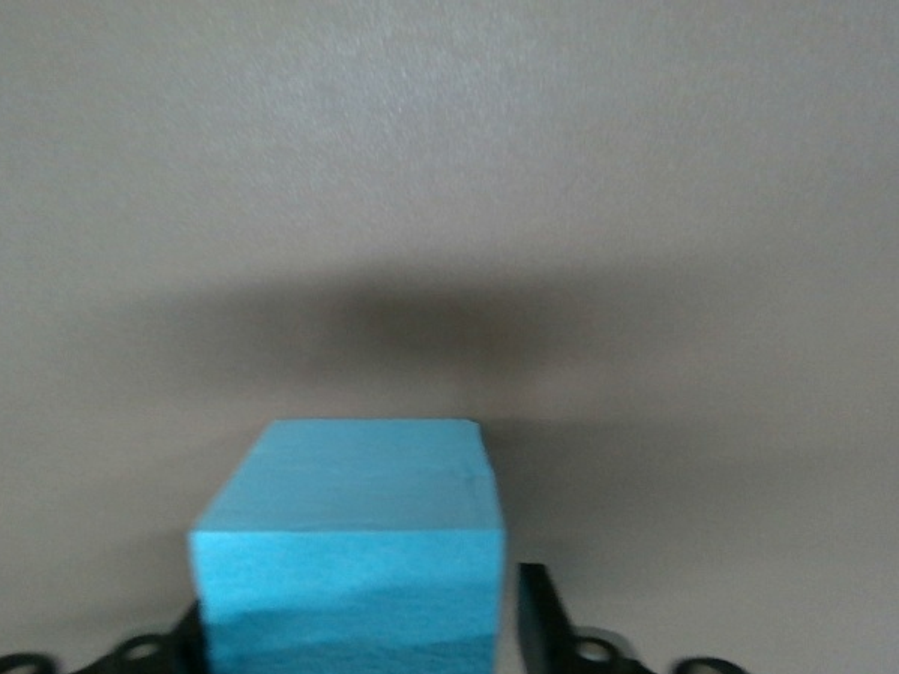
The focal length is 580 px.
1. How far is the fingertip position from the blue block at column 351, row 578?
approximately 5.4 cm
